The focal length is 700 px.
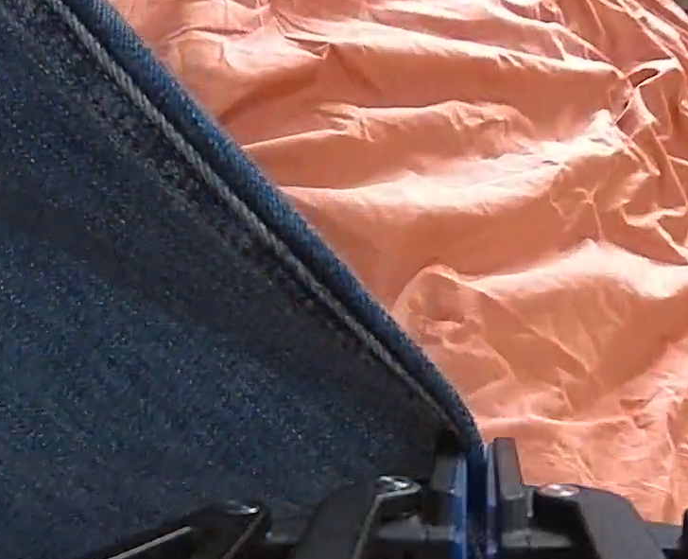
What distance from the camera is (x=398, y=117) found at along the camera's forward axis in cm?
42.0

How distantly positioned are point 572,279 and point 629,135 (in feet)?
0.80

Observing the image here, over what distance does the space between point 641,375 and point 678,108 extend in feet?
1.15

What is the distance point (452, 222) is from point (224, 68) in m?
0.15

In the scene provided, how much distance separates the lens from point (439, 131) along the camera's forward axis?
44.3 centimetres

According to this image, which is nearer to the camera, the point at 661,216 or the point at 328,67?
the point at 328,67

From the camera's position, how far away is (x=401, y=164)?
0.42 metres

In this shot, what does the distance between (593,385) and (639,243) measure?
0.565 ft

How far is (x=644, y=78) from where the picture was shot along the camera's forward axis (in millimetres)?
658

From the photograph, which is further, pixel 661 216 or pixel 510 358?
pixel 661 216

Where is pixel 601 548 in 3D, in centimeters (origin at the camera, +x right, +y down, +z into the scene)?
(2.8, 3.1, 7.2)

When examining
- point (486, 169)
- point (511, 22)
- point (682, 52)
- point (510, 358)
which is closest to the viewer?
point (510, 358)

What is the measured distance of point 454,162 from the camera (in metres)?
0.45

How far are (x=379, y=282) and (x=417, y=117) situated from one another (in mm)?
124

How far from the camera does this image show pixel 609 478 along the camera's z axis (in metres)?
0.37

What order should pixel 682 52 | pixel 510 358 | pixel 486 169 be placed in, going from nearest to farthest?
pixel 510 358 → pixel 486 169 → pixel 682 52

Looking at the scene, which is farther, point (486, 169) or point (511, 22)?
point (511, 22)

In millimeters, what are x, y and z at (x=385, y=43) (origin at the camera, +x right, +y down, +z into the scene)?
(23, -150, 435)

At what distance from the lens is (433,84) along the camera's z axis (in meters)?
0.46

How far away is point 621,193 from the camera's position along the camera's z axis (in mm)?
534

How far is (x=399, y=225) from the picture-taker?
1.256 feet

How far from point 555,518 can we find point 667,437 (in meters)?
0.37

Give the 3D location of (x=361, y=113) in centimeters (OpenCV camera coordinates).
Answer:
(0.9, -9.7, 40.6)
